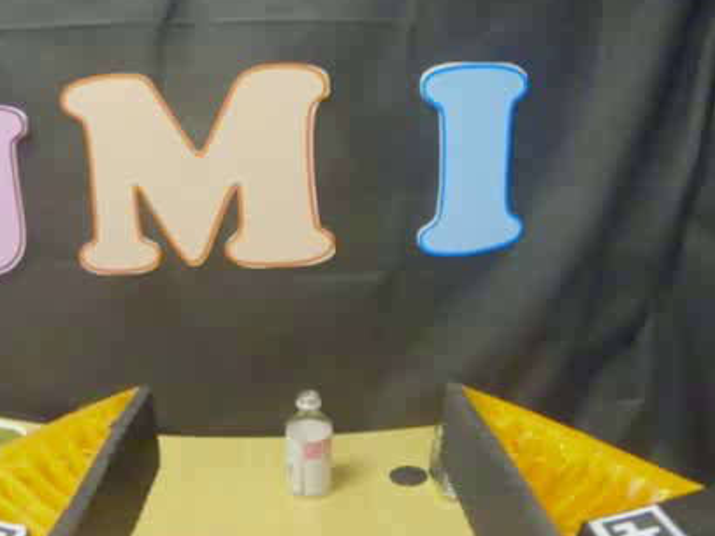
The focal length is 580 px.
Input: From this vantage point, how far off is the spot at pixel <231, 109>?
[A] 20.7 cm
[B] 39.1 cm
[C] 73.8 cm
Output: [C]
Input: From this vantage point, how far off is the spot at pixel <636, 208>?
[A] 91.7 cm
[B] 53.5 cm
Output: [A]
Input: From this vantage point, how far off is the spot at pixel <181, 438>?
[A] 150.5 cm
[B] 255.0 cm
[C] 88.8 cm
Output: [C]
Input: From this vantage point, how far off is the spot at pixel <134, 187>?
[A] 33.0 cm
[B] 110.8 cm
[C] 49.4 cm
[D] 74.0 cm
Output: [D]
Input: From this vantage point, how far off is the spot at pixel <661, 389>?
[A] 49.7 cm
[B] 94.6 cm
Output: [B]
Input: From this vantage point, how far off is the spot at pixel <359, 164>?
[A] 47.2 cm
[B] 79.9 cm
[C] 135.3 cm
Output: [B]
